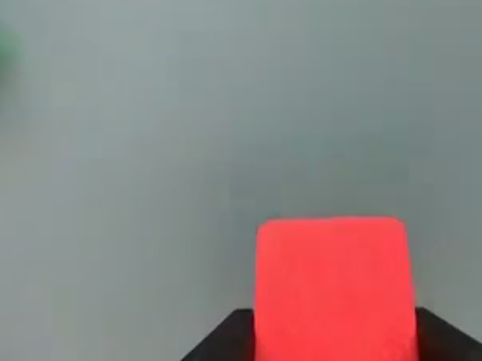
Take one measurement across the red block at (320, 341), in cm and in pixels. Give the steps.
True span ~ 2.9 cm
Endpoints: (256, 341), (415, 341)
Span in the image = 415 - 256 = 159 px
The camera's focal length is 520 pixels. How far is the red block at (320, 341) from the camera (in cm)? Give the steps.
Depth = focal length * true span / span in the image = 520 * 2.9 / 159 = 9.5 cm
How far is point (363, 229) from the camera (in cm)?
10.2
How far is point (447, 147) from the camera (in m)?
0.117
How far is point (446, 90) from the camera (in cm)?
11.3
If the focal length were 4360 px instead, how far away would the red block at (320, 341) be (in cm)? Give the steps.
Depth = focal length * true span / span in the image = 4360 * 2.9 / 159 = 79.5 cm
